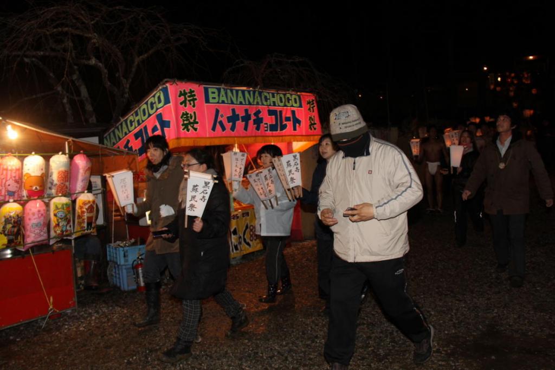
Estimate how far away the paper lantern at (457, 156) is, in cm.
840.6
